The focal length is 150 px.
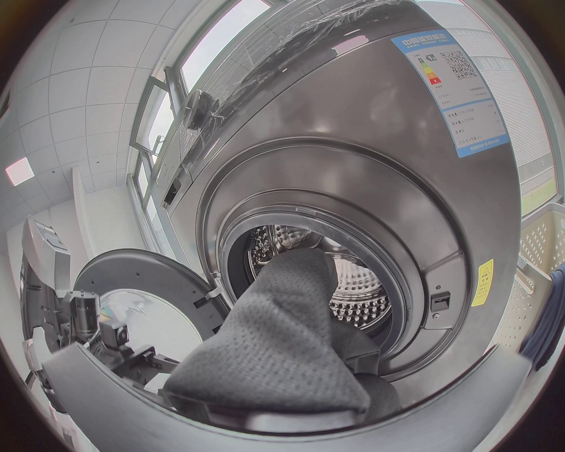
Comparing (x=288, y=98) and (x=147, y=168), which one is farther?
(x=147, y=168)

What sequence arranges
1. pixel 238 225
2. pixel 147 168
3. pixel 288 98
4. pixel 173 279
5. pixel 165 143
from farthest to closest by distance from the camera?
1. pixel 147 168
2. pixel 165 143
3. pixel 173 279
4. pixel 238 225
5. pixel 288 98

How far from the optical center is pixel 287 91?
0.112 metres

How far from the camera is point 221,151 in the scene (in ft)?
0.573

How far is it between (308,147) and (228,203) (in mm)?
140

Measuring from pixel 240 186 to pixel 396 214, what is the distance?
175mm

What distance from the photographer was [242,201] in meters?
0.199

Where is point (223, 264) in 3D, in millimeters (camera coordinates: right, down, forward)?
(-109, 73, 268)

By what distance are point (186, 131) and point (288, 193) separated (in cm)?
21.2

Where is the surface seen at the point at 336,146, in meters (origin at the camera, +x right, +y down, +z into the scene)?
(0.045, -0.065, 0.114)

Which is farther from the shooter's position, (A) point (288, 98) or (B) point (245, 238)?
(B) point (245, 238)

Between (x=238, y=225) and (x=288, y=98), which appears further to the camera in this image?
(x=238, y=225)

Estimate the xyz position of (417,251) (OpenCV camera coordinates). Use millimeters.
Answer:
(121, 24, 109)

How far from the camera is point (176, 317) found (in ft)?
0.830

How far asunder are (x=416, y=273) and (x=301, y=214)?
0.426 ft

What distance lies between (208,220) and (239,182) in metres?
0.109

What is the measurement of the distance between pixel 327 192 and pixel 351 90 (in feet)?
0.295

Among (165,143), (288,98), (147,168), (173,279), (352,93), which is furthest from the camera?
(147,168)

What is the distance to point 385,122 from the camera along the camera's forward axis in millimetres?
86

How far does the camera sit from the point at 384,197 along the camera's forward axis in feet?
0.366

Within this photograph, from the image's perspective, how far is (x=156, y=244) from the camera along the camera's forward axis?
2.613 metres

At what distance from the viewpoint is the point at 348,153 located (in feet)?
0.366

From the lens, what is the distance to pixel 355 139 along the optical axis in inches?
4.05
